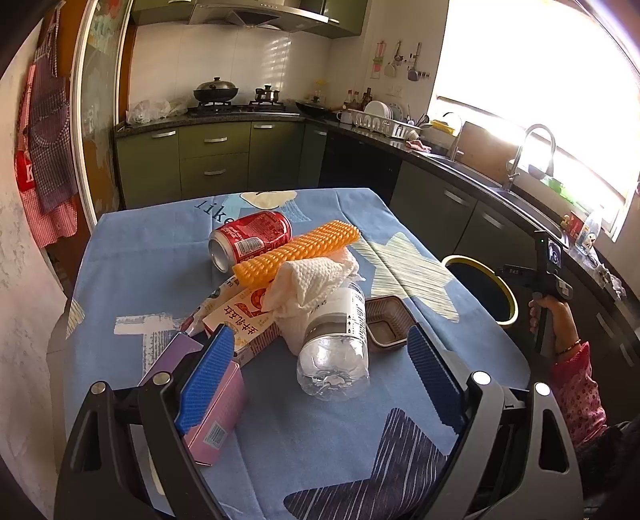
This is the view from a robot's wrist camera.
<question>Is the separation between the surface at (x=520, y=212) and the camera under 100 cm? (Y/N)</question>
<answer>Y.</answer>
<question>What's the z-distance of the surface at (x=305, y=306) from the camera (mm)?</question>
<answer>Estimated at 223 mm.</answer>
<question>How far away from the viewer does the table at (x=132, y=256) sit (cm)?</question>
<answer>The depth is 30.8 cm.</answer>
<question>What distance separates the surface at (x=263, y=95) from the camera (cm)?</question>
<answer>Approximately 148.5 cm.</answer>
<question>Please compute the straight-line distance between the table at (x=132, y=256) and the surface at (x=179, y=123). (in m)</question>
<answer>1.265 m</answer>
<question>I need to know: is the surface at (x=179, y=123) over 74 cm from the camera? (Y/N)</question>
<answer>Y.</answer>
